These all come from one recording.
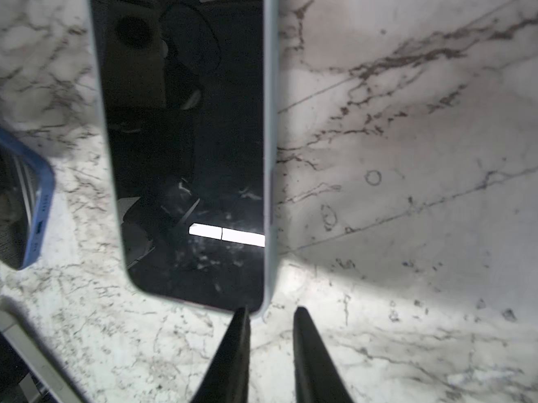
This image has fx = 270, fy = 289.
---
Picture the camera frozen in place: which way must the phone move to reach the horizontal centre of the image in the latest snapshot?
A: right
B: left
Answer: A
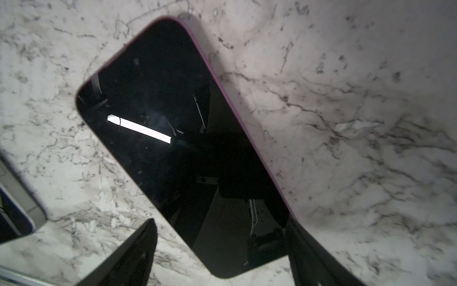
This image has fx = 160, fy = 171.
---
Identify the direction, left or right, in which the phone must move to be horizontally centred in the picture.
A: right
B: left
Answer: A
